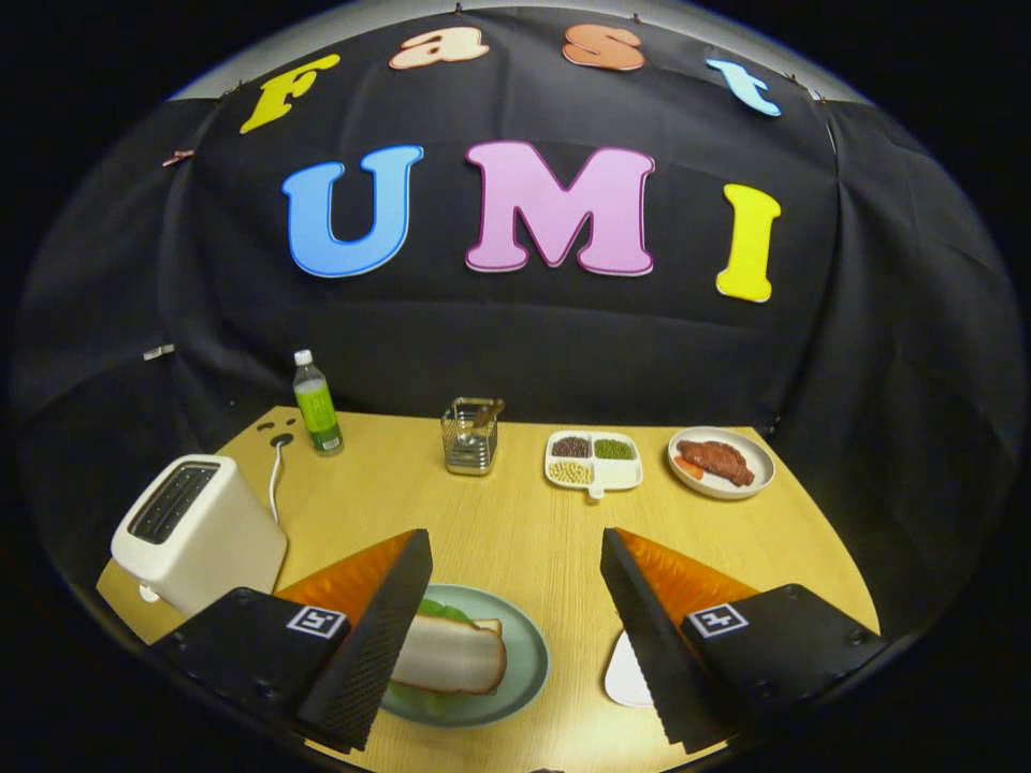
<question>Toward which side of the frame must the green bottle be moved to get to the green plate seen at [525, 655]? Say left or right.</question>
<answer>right</answer>
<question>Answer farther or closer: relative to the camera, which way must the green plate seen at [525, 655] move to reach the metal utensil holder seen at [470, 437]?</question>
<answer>farther</answer>
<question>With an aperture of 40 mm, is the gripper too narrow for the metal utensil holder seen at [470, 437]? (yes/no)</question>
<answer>yes</answer>
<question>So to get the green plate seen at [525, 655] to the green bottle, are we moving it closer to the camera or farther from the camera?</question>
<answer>farther</answer>
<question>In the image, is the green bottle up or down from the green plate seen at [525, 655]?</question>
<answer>up</answer>
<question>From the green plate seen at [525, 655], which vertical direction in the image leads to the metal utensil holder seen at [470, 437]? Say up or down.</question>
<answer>up</answer>
